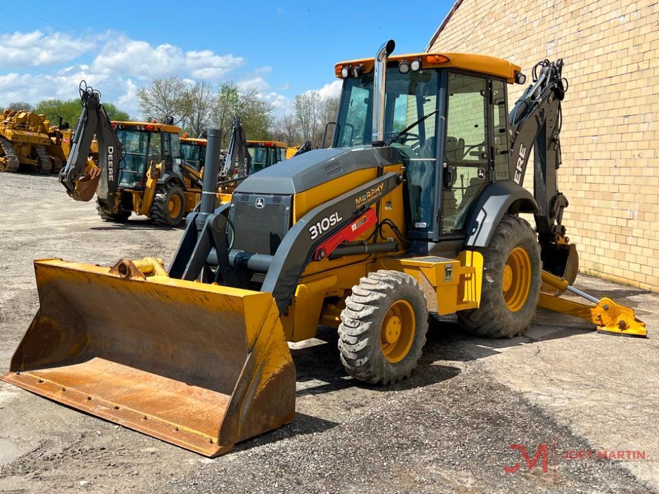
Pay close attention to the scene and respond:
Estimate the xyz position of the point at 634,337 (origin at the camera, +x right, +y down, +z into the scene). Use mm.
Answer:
(3206, 954, 6891)

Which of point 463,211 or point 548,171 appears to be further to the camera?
point 548,171

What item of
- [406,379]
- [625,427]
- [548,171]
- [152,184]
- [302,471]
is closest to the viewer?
[302,471]

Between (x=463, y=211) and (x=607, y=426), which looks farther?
(x=463, y=211)

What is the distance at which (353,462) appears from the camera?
3.78 metres

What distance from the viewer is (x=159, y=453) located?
3854 millimetres

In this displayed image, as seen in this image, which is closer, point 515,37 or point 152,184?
point 515,37

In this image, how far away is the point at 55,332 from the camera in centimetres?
517

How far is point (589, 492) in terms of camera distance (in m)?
3.50

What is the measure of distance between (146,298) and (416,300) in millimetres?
2049

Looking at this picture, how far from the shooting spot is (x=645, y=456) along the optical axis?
13.0ft

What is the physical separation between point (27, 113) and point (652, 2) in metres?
28.1

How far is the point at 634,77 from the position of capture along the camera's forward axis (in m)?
9.93

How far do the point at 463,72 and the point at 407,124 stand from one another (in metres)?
0.72

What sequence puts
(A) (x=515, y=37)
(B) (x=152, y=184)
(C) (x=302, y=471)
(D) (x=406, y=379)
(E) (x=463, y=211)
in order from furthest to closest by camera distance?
1. (B) (x=152, y=184)
2. (A) (x=515, y=37)
3. (E) (x=463, y=211)
4. (D) (x=406, y=379)
5. (C) (x=302, y=471)

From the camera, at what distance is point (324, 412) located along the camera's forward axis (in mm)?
4527

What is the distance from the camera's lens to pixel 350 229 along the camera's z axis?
5.37 meters

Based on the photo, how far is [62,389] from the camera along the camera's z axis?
4641mm

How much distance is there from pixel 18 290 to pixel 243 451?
18.8ft

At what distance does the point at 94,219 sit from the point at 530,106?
44.6 ft

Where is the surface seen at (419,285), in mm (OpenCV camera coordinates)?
(728, 312, 5297)

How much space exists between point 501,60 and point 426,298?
2647mm

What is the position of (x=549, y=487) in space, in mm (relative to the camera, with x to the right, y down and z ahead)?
(1197, 1309, 3564)
